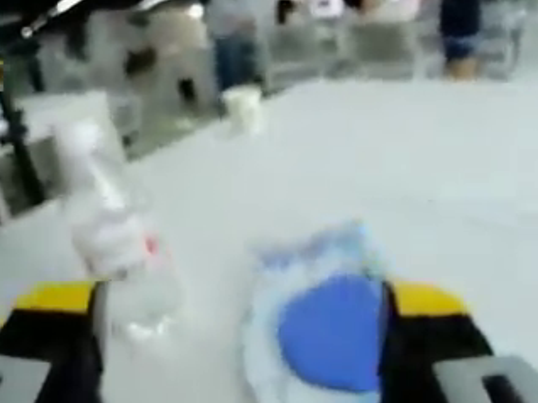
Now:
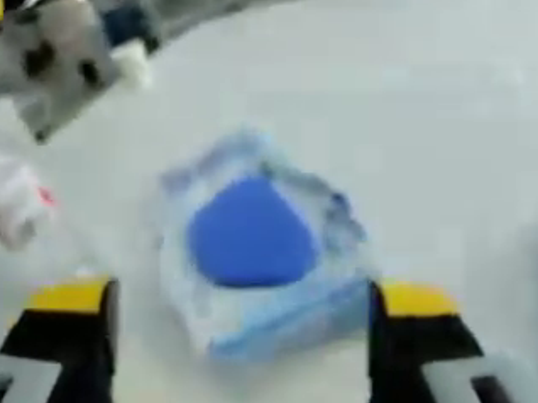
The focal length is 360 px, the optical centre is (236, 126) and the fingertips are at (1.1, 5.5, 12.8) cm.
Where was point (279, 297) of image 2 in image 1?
out of view
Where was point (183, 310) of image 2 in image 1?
[261, 396]
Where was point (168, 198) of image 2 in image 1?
[264, 274]
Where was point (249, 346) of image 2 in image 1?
out of view
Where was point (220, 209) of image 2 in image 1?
[315, 301]
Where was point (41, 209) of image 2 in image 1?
[140, 258]
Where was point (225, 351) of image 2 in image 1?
out of view
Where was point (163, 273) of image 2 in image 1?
[247, 350]
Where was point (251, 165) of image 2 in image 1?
[352, 265]
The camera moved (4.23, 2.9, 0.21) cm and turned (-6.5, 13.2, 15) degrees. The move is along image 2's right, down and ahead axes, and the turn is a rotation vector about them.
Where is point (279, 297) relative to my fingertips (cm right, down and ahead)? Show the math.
In image 1: out of view, so can't triangulate
Depth ≈ 18.1 cm
Right of the camera ≈ 2.4 cm
Down from the camera ≈ 9.4 cm
From the fingertips = (right, down, depth) − fingertips = (2.4, 9.4, 18.1) − (1.1, 5.5, 12.8) = (1.3, 3.9, 5.3) cm
Between the fingers? no
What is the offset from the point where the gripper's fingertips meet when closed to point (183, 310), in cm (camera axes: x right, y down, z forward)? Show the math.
In image 1: (261, 396)
Lens distortion: too large to triangulate
Depth ≈ 19.2 cm
Right of the camera ≈ -3.1 cm
Down from the camera ≈ 10.9 cm
From the fingertips = (right, down, depth) − fingertips = (-3.1, 10.9, 19.2) − (1.1, 5.5, 12.8) = (-4.2, 5.4, 6.4) cm
Between the fingers? no
